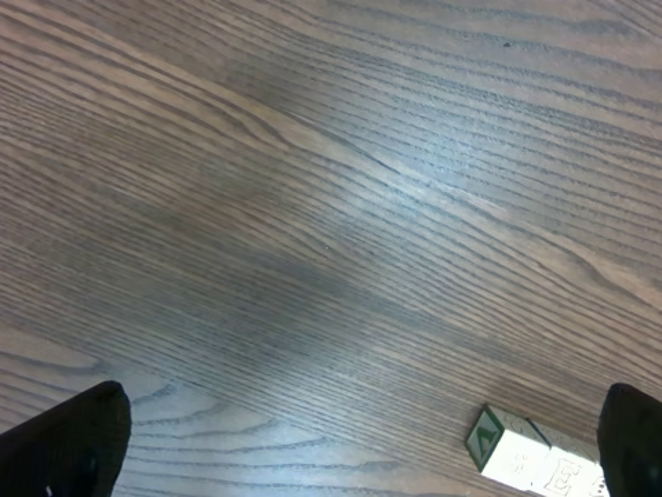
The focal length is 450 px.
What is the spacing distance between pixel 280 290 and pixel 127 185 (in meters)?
0.10

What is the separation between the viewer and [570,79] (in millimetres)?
238

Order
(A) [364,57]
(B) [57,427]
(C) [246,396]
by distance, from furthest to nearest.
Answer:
(C) [246,396] > (A) [364,57] > (B) [57,427]

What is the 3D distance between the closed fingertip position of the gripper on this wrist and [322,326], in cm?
15.9

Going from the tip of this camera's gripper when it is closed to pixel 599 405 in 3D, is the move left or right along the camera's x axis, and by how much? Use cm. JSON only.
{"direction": "right", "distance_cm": 4.8}

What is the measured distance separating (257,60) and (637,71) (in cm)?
21.0

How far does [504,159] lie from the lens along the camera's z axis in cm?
24.3

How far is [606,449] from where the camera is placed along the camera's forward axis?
0.270ft

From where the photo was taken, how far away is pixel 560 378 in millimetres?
265

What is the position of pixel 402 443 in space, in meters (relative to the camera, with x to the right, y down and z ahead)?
(0.043, 0.118, 0.267)

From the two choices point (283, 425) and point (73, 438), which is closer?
point (73, 438)

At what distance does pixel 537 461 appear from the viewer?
9.46 inches

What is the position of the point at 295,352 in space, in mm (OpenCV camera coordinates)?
(-20, 59, 256)

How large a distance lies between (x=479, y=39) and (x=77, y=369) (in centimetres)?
28.1

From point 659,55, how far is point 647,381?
19.5 cm

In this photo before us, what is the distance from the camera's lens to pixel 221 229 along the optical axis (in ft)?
0.80

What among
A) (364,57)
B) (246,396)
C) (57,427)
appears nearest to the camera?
(57,427)

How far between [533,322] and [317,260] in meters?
0.13

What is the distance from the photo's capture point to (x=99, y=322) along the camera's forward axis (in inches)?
9.77

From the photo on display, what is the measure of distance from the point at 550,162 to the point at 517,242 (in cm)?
4.8

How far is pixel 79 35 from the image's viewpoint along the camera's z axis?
226mm

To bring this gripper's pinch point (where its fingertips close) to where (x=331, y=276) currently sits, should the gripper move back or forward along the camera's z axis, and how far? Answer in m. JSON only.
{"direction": "forward", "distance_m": 0.154}

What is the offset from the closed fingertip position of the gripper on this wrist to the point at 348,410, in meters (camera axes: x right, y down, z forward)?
(0.005, 0.061, 0.167)

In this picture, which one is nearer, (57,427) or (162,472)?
(57,427)

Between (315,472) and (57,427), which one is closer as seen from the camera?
(57,427)

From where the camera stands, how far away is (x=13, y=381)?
0.825 feet

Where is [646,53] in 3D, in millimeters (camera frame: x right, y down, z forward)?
(176, -109, 238)
